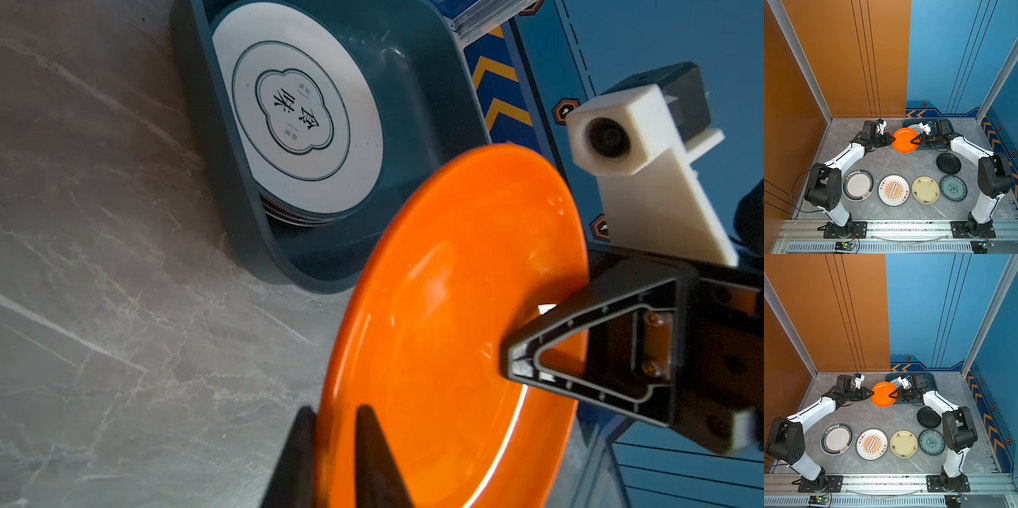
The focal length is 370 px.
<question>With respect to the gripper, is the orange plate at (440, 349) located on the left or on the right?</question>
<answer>right</answer>
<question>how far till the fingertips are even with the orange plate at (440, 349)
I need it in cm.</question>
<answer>approx. 3.7 centimeters</answer>
